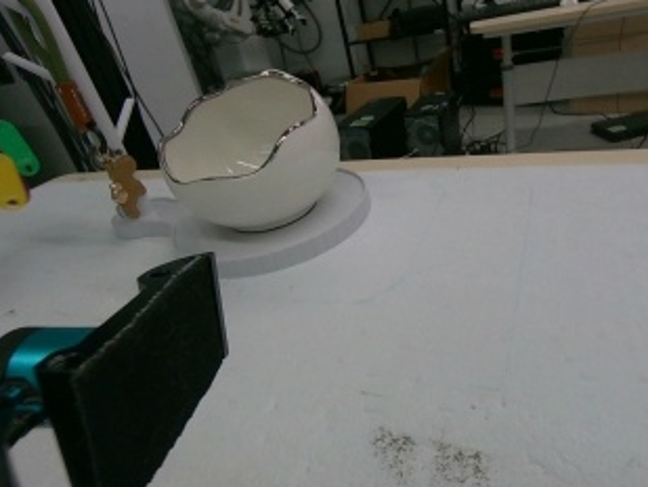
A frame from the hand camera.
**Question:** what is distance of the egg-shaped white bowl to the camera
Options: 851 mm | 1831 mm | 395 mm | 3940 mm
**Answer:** 395 mm

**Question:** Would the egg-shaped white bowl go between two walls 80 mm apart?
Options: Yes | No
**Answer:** No

